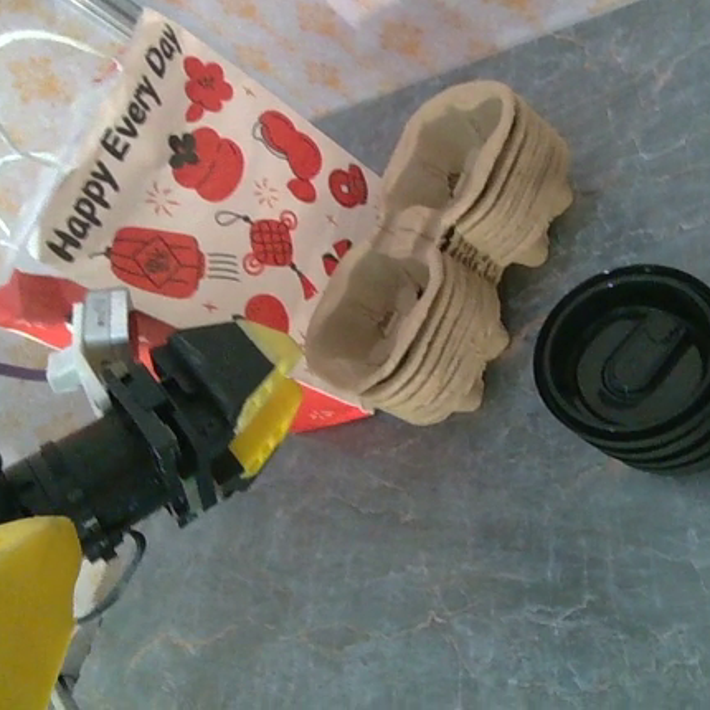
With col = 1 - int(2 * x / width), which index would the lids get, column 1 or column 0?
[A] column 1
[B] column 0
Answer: [B]
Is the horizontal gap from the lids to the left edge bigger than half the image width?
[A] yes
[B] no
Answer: [A]
